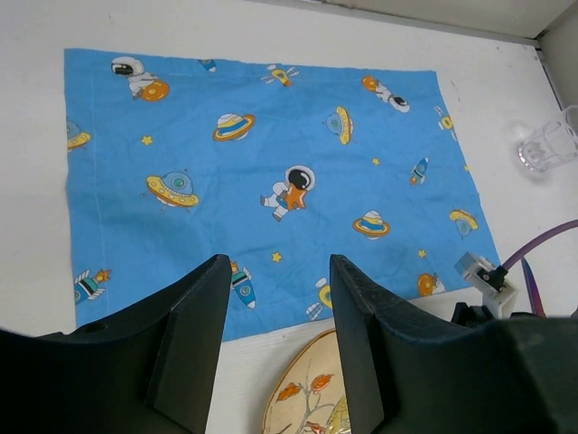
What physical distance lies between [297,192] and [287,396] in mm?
230

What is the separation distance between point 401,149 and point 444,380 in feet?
1.679

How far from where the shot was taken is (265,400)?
1.189 feet

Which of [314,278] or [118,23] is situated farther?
[118,23]

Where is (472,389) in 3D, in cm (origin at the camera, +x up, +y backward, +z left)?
(-1.9, -4.1, -2.1)

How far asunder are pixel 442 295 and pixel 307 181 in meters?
0.236

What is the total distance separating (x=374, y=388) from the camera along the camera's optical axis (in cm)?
7.3

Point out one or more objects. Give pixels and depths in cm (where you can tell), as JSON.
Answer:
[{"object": "mat", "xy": [271, 136], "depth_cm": 45.1}, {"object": "plate", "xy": [302, 398], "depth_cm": 36.5}, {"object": "glass", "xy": [546, 145]}]

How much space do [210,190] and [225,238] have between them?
2.28 inches

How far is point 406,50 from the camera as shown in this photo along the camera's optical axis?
0.603 meters

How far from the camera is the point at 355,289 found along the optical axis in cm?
10.1

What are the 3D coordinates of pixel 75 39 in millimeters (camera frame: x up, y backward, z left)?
(219, -418, 259)

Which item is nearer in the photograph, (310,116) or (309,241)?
(309,241)

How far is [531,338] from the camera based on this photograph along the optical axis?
0.108ft

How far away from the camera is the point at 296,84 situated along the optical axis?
0.497m

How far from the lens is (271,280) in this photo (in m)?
0.397

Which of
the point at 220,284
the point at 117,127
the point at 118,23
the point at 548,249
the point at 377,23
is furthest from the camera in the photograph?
the point at 377,23

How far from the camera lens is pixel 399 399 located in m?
0.063
